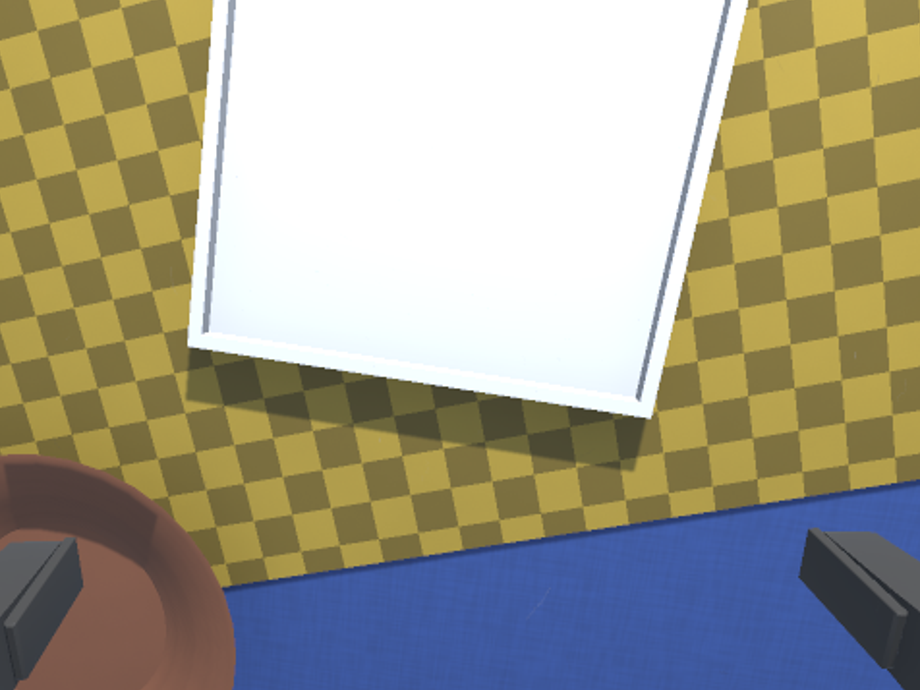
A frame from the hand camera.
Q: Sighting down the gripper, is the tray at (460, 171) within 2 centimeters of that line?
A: No.
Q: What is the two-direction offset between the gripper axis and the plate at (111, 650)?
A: 11.7 centimeters to the left and 14.6 centimeters down.
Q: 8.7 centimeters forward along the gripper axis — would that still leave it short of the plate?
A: Yes.
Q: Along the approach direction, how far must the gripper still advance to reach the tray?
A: 18.8 centimeters.
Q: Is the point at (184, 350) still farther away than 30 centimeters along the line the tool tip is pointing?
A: No.
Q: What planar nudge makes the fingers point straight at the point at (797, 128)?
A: 12.8 centimeters to the right and 5.4 centimeters up.
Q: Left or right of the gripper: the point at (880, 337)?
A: Right.
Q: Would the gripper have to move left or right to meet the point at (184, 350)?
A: Left.
